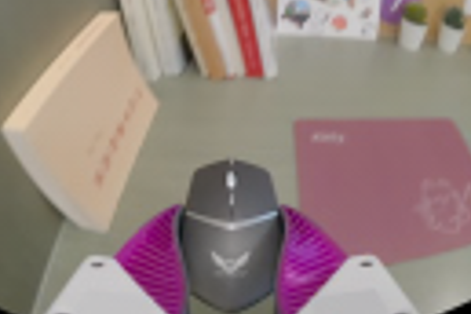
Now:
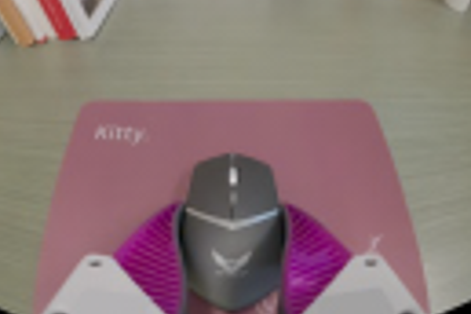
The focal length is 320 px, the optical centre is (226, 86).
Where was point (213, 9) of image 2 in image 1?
[348, 61]
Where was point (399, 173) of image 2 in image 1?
out of view
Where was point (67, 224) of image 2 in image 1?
[313, 189]
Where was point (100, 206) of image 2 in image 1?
[331, 177]
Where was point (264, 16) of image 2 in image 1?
[382, 67]
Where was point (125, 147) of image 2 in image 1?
[334, 144]
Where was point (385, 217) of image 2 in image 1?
[470, 175]
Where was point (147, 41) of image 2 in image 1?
[316, 82]
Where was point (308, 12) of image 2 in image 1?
[406, 65]
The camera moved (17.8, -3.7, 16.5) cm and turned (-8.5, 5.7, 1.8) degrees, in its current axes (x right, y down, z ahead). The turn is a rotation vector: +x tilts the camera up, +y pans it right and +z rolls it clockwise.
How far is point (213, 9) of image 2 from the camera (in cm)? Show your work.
In image 1: (348, 61)
Lens distortion: too large to triangulate
Estimated depth: about 38.8 cm
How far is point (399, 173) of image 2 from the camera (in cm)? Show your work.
In image 1: out of view, so can't triangulate
Estimated depth: about 22.5 cm
